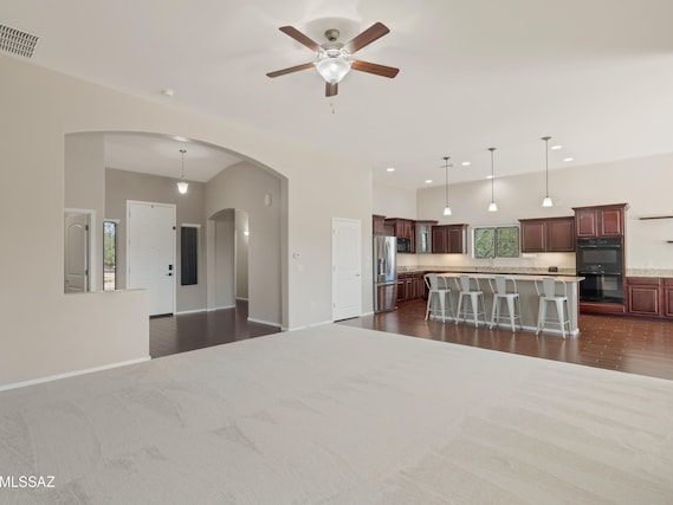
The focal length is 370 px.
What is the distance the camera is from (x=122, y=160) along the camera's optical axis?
6916mm

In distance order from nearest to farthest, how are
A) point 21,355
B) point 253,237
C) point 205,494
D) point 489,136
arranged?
point 205,494 < point 21,355 < point 489,136 < point 253,237

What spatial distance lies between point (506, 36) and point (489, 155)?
4.36m

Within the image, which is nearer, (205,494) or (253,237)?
(205,494)

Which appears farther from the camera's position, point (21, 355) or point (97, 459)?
point (21, 355)

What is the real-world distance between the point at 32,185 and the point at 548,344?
262 inches

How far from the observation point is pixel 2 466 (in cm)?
226

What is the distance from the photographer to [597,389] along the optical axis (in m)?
3.58

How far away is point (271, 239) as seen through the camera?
22.7ft

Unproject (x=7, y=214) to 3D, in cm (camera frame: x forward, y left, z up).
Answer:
(357, 323, 37)

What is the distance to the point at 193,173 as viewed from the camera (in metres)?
8.04

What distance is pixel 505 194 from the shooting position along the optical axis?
9.66 m

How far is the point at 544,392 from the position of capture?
3.52 m

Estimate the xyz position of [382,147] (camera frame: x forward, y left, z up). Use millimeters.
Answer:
(6703, -830, 1904)

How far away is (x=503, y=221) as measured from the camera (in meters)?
9.71

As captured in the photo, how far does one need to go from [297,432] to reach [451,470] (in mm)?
1089

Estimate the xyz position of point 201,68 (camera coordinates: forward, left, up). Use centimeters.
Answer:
(379, 139, 190)

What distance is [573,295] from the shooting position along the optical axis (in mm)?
6074

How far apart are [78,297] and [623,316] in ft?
30.8

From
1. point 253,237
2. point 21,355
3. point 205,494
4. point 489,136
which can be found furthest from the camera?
point 253,237

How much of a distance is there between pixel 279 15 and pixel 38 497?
3.59 meters

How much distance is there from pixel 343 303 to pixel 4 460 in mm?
5547
